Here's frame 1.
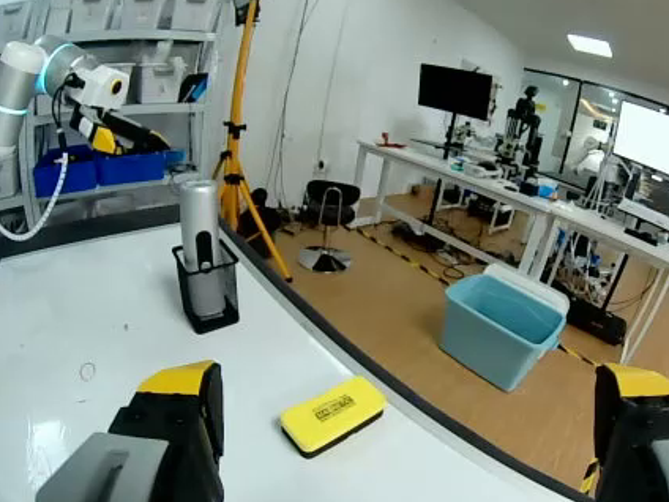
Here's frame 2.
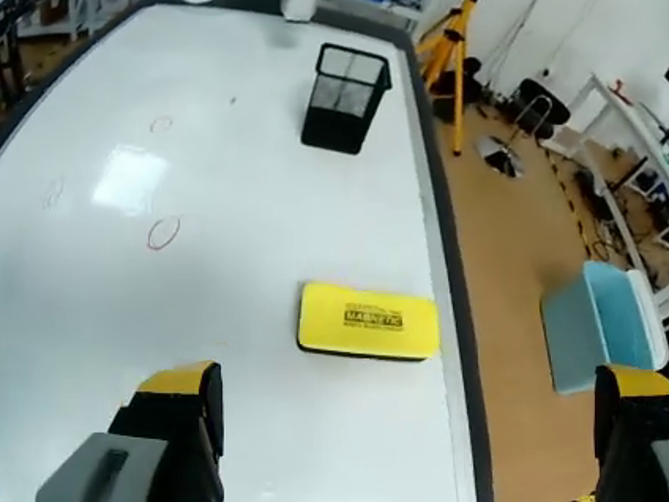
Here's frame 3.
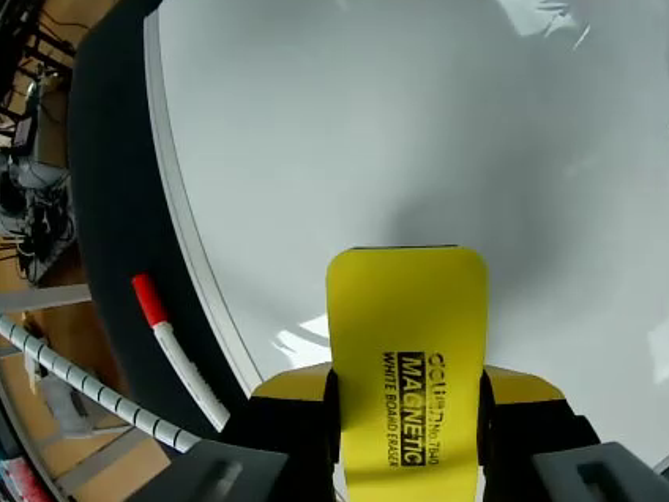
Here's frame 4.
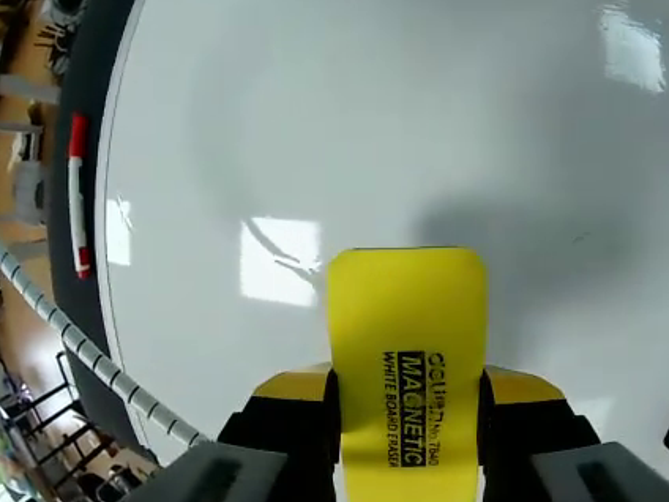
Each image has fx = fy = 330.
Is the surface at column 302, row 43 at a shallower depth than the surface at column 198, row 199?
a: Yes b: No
a
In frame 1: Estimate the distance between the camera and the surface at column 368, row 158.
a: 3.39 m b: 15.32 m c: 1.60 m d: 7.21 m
a
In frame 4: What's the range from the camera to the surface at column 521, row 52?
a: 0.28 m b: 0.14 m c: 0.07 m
b
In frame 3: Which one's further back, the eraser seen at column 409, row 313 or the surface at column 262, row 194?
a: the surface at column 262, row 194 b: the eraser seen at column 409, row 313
a
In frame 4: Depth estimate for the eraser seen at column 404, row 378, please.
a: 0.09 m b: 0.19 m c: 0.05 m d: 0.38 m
a
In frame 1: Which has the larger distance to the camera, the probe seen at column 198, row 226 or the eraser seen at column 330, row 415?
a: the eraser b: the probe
b
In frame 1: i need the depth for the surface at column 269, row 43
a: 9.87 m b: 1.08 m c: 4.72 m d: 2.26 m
d
